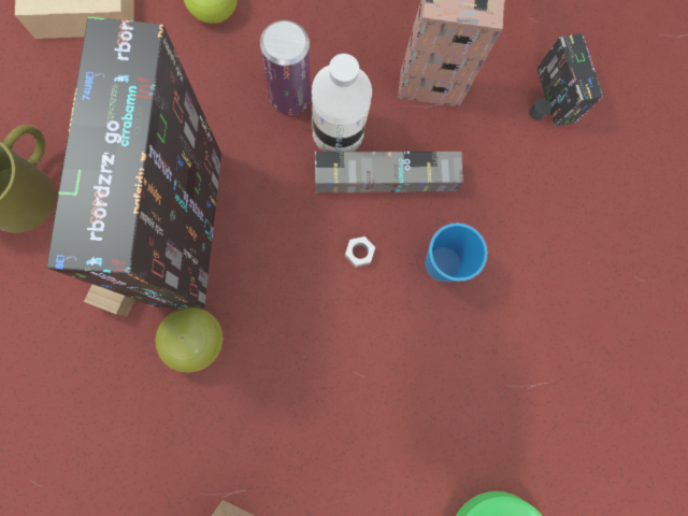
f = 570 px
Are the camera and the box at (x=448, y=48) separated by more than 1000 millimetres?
no
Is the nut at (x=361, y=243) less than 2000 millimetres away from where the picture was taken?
yes
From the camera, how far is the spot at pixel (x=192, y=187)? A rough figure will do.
That's 589 millimetres.
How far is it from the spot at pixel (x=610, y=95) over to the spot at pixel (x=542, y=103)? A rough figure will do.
About 109 millimetres.
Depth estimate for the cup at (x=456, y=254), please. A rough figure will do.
It's 716 millimetres away.
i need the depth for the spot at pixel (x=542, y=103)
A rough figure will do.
It's about 743 millimetres away.
